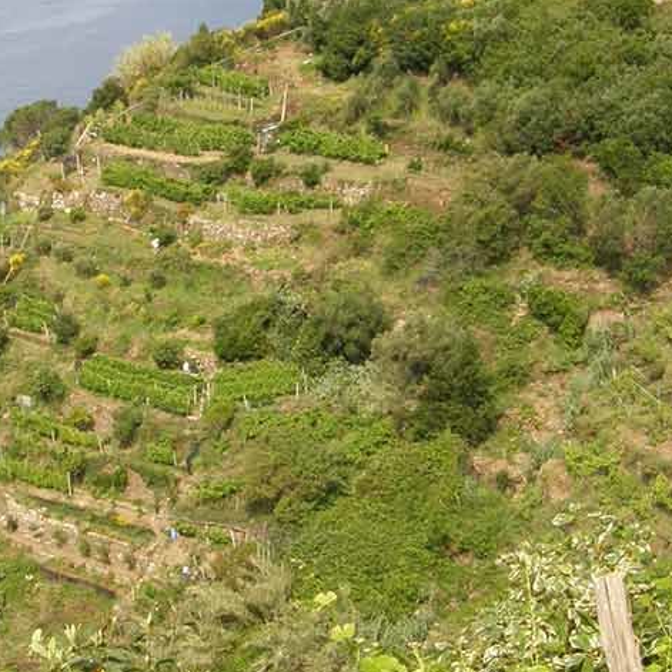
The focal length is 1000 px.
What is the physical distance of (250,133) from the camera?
3036 cm

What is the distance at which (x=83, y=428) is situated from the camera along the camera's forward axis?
23.3 meters

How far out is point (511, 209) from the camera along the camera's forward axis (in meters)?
24.3

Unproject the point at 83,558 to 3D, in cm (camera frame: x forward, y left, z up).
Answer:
(2112, 507, -450)

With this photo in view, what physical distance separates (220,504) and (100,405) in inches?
202

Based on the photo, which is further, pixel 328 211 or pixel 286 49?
pixel 286 49

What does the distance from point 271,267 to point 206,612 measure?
38.8 ft

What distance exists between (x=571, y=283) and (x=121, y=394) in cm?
1071

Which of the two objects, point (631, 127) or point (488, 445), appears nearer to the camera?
point (488, 445)

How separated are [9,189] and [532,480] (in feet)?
71.5

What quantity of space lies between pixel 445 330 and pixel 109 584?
8432 millimetres

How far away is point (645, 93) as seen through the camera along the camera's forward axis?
25410 mm

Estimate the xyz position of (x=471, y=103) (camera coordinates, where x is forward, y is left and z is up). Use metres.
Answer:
(27.91, -3.86, 6.61)

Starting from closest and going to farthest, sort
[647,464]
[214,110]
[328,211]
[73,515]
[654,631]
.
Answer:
[654,631], [647,464], [73,515], [328,211], [214,110]

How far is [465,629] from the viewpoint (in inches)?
264

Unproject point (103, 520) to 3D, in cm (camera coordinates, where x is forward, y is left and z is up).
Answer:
(2140, 475, -378)

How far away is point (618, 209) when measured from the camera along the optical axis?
22.9m

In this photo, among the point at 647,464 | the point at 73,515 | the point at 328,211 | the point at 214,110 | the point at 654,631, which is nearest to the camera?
the point at 654,631

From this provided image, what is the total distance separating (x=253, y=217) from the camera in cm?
2748

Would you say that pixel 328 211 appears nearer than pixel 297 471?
No

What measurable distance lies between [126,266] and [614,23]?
15650 millimetres

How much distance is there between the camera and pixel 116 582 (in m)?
20.4

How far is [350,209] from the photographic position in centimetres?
2682
